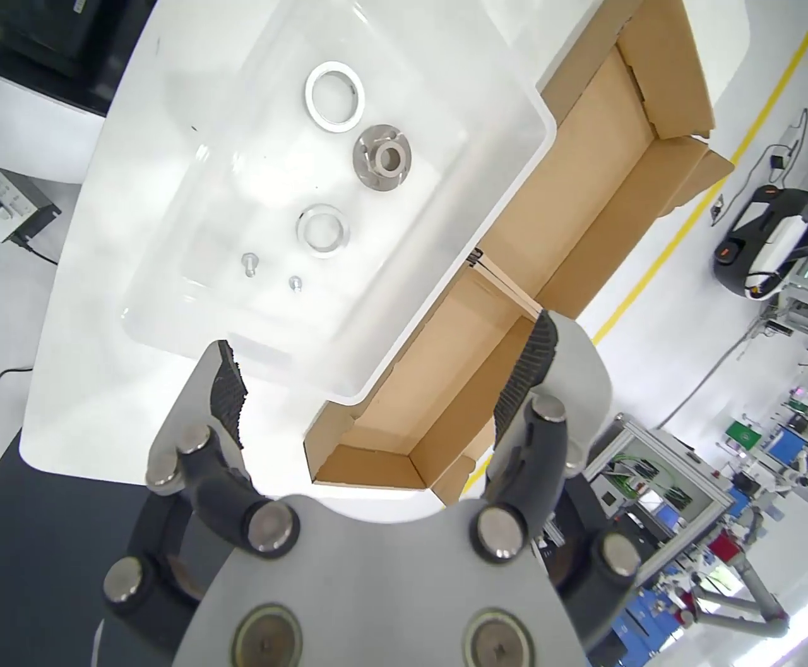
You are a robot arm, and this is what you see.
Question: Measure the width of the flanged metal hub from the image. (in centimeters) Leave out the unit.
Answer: 5.2

